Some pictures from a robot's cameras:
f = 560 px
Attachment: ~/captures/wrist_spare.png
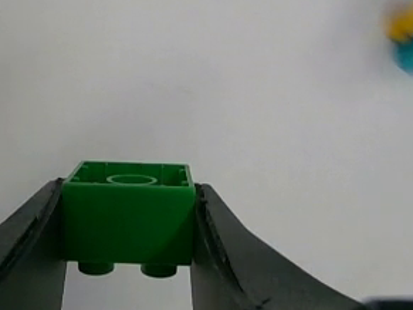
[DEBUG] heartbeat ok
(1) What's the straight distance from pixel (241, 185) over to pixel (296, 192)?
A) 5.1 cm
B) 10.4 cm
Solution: A)
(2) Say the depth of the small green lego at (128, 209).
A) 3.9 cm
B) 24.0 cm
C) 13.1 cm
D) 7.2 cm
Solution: C)
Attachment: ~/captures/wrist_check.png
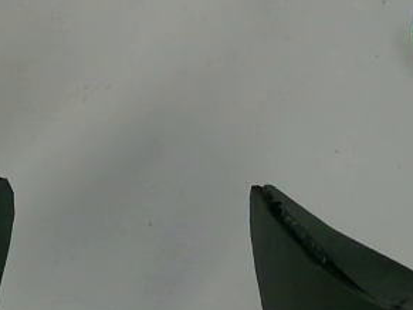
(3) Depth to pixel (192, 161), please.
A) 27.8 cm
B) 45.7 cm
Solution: B)
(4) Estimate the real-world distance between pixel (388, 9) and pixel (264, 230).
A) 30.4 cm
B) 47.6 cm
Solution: B)
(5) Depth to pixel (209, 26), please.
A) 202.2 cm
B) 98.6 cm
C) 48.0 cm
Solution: C)
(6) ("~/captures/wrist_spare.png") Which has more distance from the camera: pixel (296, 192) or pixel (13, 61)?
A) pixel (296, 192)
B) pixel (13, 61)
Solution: A)
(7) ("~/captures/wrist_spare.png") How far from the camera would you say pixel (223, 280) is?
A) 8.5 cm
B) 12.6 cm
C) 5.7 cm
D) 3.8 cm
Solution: A)
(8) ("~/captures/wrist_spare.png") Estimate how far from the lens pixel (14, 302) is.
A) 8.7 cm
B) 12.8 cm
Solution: A)
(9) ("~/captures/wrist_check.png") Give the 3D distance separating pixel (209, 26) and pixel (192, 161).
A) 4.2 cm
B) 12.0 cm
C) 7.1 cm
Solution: B)
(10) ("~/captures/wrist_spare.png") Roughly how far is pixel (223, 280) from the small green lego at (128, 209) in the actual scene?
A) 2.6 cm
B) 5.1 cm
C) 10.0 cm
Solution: B)
